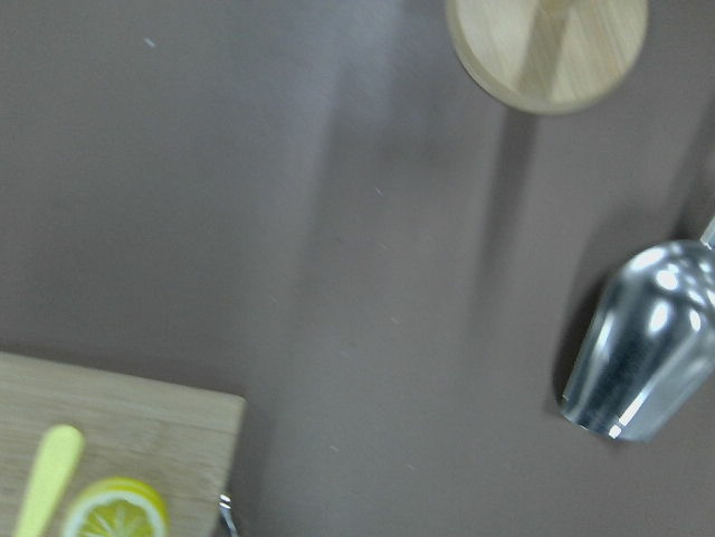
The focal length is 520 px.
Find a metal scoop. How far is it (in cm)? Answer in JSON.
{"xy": [646, 355], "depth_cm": 35.6}
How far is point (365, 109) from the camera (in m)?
0.36
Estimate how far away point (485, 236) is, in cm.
37.0
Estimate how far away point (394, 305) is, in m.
0.36
